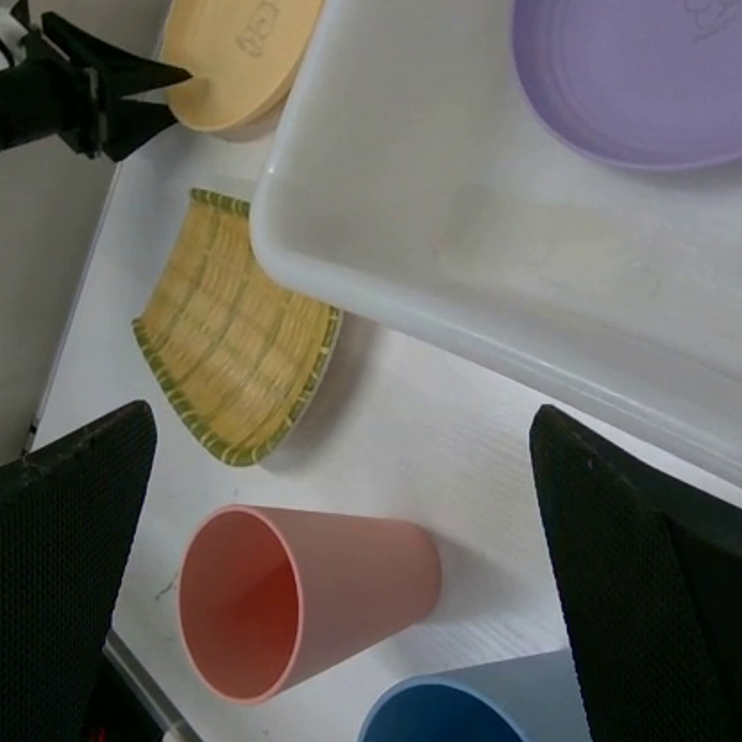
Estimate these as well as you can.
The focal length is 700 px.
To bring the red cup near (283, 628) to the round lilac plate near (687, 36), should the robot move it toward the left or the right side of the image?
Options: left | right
right
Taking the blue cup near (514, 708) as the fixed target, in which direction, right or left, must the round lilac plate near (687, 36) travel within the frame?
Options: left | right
left
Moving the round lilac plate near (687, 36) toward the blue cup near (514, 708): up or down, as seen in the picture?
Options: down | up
down
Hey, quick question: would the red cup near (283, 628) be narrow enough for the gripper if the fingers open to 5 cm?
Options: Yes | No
No
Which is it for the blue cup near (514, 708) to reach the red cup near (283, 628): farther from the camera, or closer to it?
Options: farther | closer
farther
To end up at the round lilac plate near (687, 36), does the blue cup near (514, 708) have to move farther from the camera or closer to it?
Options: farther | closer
farther
